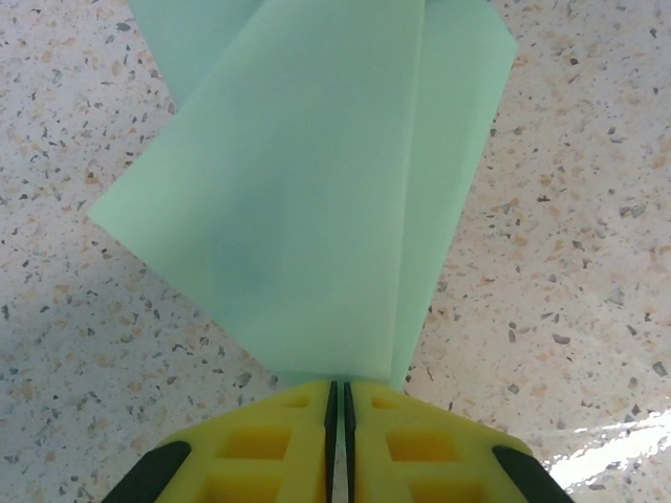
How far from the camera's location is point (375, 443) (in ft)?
0.204

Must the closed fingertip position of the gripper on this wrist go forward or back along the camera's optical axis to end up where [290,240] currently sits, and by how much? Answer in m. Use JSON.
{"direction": "forward", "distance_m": 0.029}

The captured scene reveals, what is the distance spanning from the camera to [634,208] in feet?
0.340

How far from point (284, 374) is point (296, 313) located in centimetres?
1.7

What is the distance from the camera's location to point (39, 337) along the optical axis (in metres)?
0.119

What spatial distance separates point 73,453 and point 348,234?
0.098m

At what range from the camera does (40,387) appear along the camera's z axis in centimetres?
11.6

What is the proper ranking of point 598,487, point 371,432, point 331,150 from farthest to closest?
point 331,150
point 598,487
point 371,432

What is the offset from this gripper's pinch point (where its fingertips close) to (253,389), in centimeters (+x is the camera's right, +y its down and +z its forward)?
(-2.3, 0.3, 1.5)

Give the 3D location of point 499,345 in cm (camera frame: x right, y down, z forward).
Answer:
(4.1, 2.4, 10.3)

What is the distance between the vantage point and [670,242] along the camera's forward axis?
0.333ft

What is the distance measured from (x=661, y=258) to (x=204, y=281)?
124mm

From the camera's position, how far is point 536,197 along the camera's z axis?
10.7 cm

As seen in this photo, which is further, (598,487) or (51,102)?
(51,102)

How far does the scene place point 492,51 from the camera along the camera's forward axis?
0.382 feet

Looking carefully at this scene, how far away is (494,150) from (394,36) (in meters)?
0.049

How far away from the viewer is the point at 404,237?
0.380 feet

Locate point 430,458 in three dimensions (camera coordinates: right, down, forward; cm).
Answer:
(1.6, 3.6, 7.0)

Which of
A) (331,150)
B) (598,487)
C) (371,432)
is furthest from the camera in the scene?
(331,150)

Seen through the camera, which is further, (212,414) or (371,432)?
(212,414)

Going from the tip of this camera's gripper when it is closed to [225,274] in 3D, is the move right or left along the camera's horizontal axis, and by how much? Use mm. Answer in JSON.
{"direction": "left", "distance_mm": 35}

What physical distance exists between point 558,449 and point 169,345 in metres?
0.103

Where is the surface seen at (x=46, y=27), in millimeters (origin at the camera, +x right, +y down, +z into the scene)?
(-98, -76, 137)

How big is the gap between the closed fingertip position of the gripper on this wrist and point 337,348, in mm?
23

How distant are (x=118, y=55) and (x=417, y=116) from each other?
98 millimetres

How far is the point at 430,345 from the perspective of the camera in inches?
4.12

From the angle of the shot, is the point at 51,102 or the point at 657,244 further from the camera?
the point at 51,102
